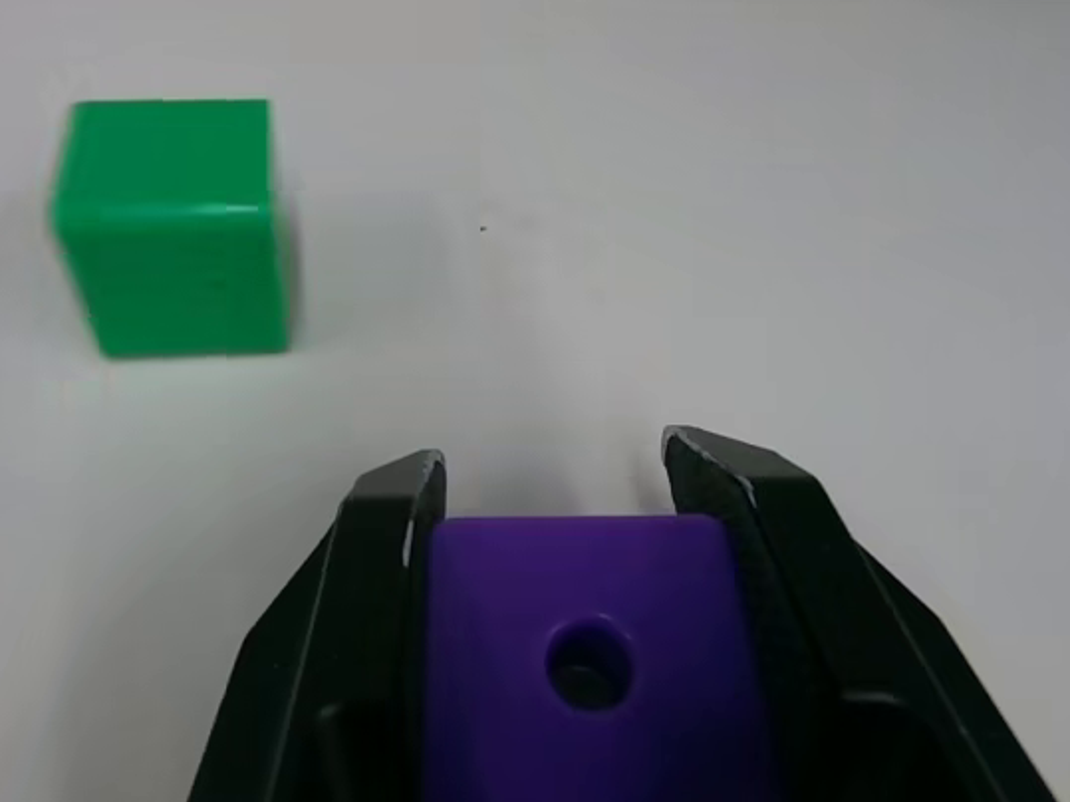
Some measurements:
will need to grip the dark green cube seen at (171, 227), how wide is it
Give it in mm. The width across the dark green cube seen at (171, 227) works out to 31 millimetres.
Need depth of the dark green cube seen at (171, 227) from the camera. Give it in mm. The dark green cube seen at (171, 227) appears at a camera distance of 109 millimetres.
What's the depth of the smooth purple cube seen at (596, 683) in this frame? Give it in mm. Seen from the camera, the smooth purple cube seen at (596, 683) lies at a depth of 76 millimetres.
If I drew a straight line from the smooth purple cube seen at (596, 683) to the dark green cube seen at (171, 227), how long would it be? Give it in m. The estimated distance from the dark green cube seen at (171, 227) to the smooth purple cube seen at (596, 683) is 0.08 metres.
